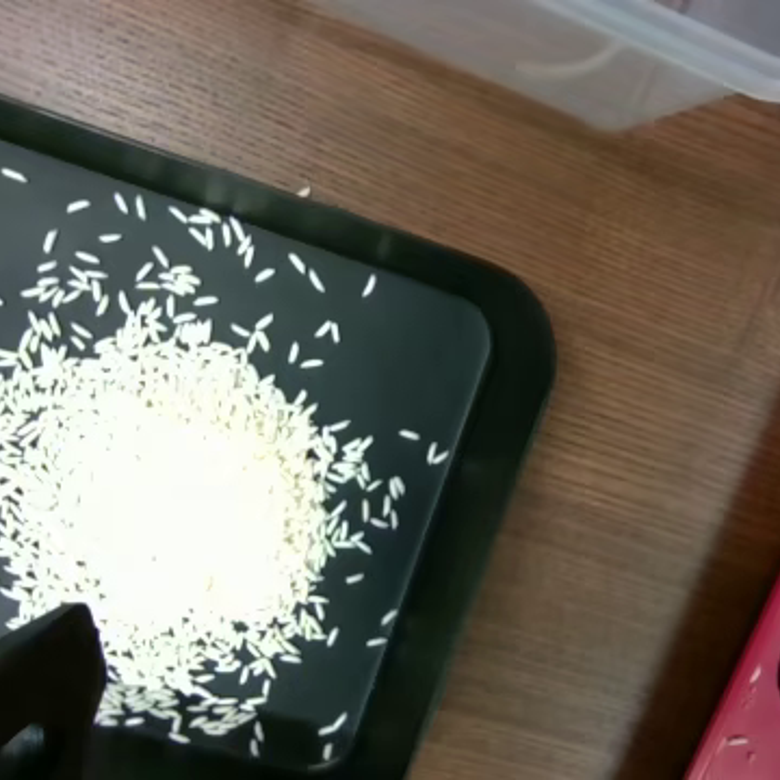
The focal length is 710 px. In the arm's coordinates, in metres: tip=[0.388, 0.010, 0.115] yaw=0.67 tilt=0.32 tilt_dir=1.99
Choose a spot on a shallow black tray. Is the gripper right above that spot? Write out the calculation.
Shallow black tray: at (492, 349)
Where the gripper would land: (411, 442)
Gap right in the image ≈ 0.025 m
Gap up in the image ≈ 0.029 m
Image right, in the arm's axes = (cos(yaw), sin(yaw)) = (cos(0.67), sin(0.67)) = (0.784, 0.621)
Image up, in the arm's axes = (-sin(yaw), cos(yaw)) = (-0.621, 0.784)
Move = gap right × image right + gap up × image up = 0.025 × (0.784, 0.621) + 0.029 × (-0.621, 0.784) = (0.002, 0.038) m
New position = tip + move = (0.388, 0.010) + (0.002, 0.038) = (0.390, 0.048) m
Distance to move = √(0.002² + 0.038²) = 0.038 m
Lined up (within 0.02 m)? 0.038 ≥ 0.02, so no
